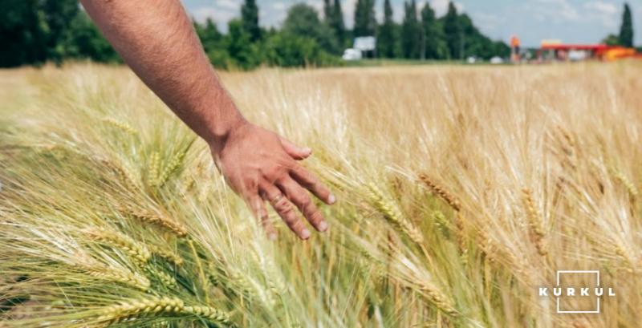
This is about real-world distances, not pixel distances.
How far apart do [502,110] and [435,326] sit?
3.99ft

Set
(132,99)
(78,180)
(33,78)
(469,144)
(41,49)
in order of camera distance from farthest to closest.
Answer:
(41,49), (33,78), (132,99), (469,144), (78,180)

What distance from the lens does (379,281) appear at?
1.27 meters

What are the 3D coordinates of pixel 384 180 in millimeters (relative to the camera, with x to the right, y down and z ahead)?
(126, 32, 1324)

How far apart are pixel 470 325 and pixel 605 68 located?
5.58 metres

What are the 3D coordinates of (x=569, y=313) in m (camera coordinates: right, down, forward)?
(0.38, 0.23, 1.01)

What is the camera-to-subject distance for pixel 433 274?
1136 millimetres

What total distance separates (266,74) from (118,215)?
2.41m

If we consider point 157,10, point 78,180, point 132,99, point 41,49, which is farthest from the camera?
point 41,49

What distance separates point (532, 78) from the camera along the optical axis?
4184mm

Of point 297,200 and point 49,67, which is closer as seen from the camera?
point 297,200

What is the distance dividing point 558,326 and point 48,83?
5494mm

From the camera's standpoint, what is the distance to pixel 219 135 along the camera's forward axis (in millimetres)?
1131

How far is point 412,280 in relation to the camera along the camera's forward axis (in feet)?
3.69

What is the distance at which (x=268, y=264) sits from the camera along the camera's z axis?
1050mm

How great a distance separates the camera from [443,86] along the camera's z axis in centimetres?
218

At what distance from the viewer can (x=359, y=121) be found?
2.27 metres

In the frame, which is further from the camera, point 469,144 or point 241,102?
point 241,102

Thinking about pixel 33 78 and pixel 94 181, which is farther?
pixel 33 78

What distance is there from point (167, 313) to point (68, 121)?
1.58 meters

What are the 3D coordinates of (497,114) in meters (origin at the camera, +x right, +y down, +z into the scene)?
(0.50, -0.14, 1.90)

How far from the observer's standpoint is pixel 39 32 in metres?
30.1

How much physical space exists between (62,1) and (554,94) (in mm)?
35536
